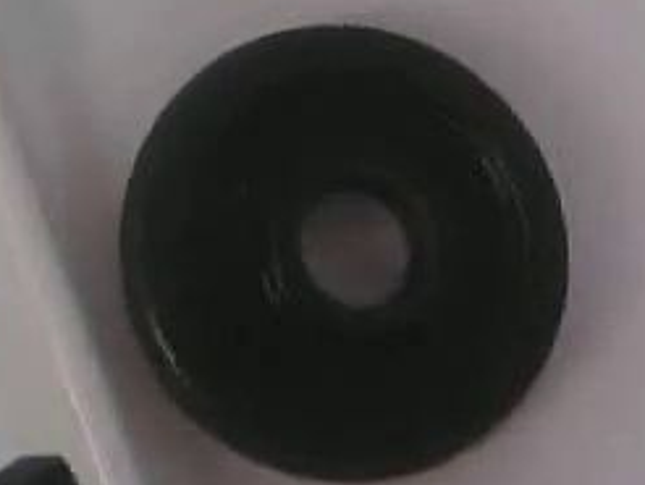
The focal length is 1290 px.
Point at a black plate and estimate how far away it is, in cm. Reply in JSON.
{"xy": [344, 250], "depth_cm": 28.7}
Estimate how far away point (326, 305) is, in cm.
28.0
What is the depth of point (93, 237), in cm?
27.4
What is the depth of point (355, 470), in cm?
27.4
